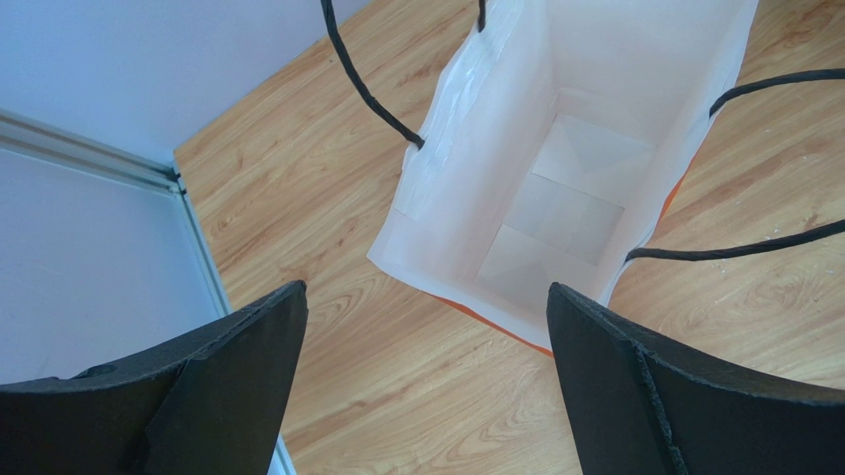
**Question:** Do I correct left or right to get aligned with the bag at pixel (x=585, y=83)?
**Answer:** Right for the bag at pixel (x=585, y=83).

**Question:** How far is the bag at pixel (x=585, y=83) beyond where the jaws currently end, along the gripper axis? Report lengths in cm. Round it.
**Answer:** 29 cm or so.

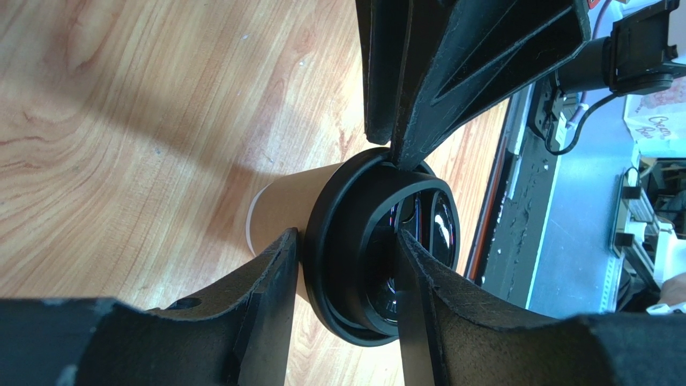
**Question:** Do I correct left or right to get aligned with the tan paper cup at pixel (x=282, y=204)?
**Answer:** Left for the tan paper cup at pixel (x=282, y=204).

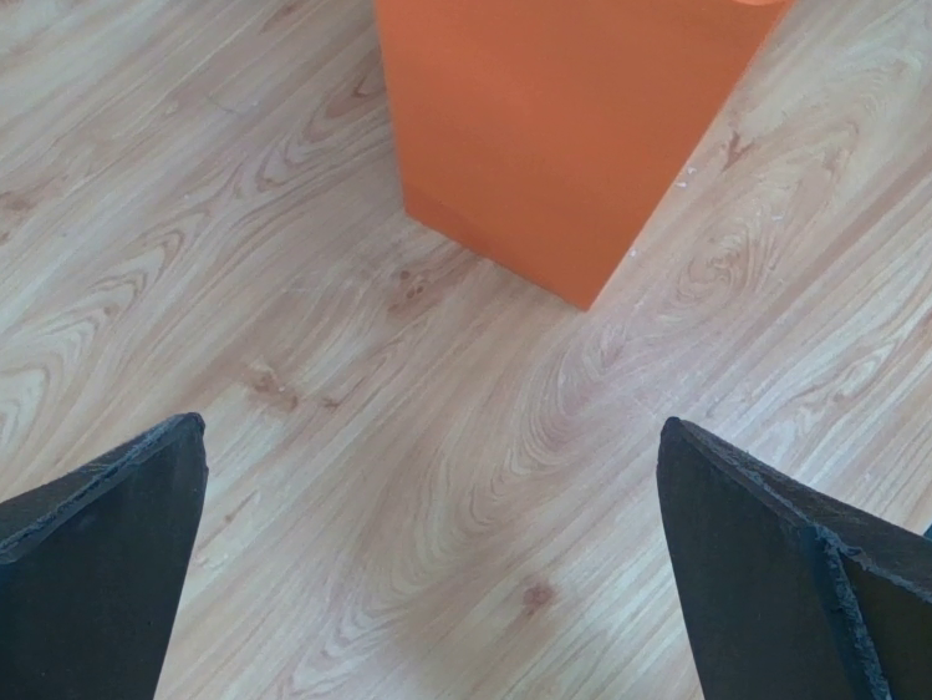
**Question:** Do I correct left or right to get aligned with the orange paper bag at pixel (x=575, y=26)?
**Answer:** Right for the orange paper bag.

